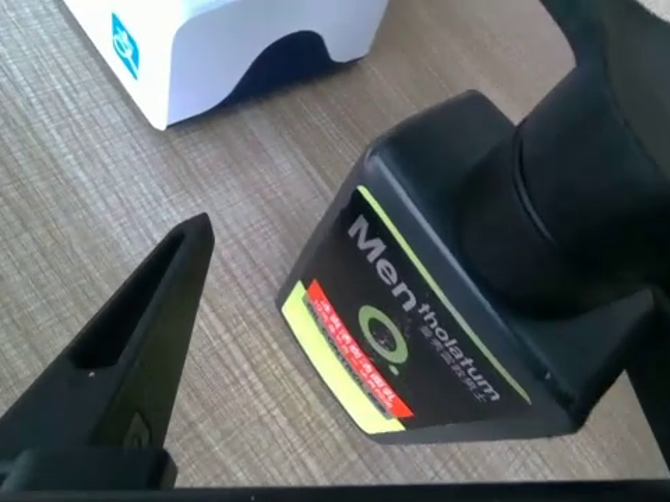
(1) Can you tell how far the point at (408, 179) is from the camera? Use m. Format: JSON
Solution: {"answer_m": 0.084}
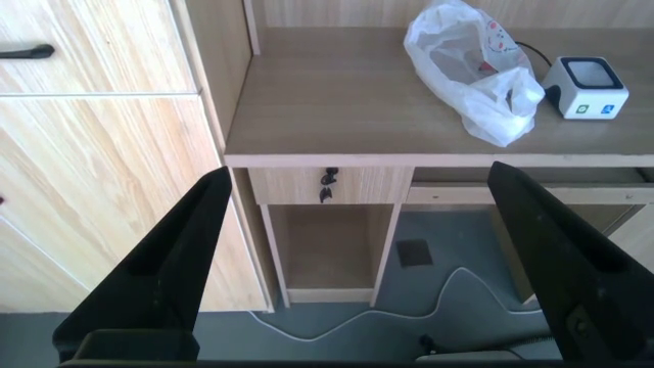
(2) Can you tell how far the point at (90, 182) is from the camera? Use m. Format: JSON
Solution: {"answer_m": 0.564}
